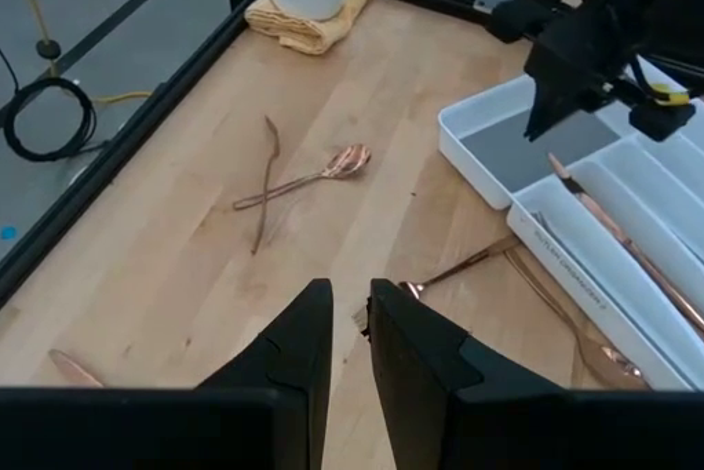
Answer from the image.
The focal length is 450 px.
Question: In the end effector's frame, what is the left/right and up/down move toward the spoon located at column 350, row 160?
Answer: 3.0 centimeters right and 4.5 centimeters down

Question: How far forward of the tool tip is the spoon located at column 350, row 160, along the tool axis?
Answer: 39.1 centimeters

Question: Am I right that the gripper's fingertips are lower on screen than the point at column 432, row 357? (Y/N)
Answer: N

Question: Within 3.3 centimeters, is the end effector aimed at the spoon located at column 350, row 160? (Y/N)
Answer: N

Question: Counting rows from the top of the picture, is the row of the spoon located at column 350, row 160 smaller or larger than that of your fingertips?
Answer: smaller

